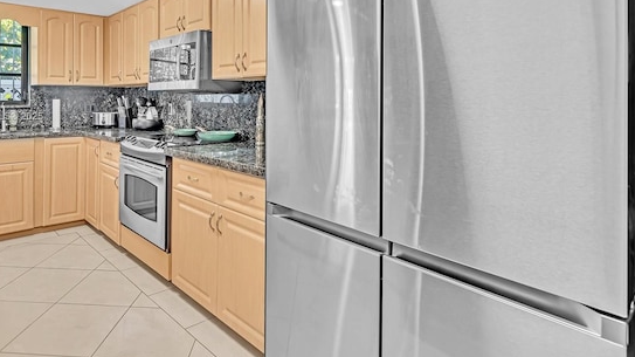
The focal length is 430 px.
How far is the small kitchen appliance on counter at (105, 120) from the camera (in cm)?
448.4
